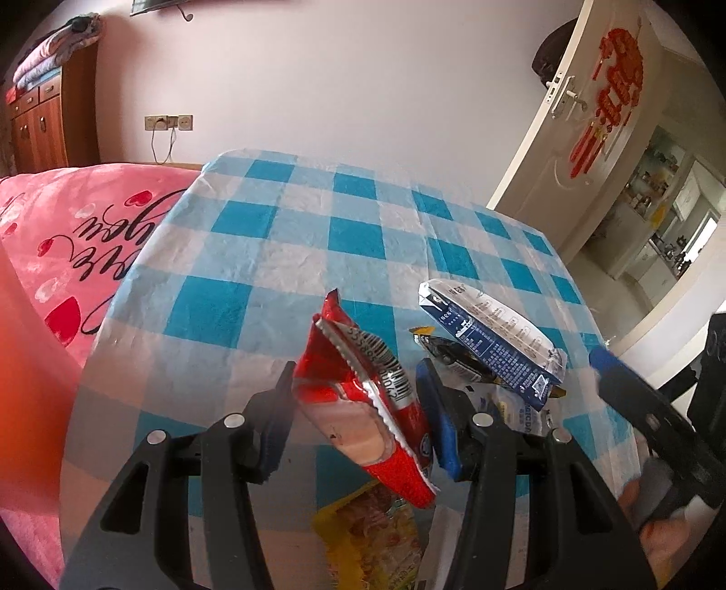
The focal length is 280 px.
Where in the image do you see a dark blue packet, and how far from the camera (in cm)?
[494, 344], 17.8 cm

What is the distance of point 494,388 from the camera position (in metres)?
0.187

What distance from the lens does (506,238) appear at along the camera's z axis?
382mm

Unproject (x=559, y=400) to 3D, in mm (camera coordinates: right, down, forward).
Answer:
(200, 104, 210)

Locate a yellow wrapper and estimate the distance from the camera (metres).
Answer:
[375, 535], 0.089 metres

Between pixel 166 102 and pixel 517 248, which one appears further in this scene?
pixel 166 102

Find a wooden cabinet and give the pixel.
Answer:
(40,123)

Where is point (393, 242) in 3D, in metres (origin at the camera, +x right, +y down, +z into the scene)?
(0.036, -0.057, 0.287)

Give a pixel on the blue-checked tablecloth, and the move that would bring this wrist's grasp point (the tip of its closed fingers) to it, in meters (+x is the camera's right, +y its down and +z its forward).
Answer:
[272, 253], offset (-0.074, -0.071, 0.100)

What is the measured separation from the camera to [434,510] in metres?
0.131

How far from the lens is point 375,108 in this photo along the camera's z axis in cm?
108.7

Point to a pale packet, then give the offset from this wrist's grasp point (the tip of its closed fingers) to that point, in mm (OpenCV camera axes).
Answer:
[517, 409], offset (120, 51, 44)

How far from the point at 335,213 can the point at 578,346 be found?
345mm

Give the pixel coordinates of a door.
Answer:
[580,118]

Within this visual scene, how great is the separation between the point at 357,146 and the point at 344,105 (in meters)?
0.227

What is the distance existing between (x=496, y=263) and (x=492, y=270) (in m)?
0.022

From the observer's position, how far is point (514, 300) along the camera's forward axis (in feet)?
0.943

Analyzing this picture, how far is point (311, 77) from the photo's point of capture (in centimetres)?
96.1

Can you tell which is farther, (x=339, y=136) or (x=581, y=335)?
(x=339, y=136)

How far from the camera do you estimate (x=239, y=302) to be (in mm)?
191

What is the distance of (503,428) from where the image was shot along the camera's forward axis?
68 mm

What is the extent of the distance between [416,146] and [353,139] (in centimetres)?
31.6

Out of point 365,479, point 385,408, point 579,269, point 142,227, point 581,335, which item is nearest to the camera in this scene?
point 385,408
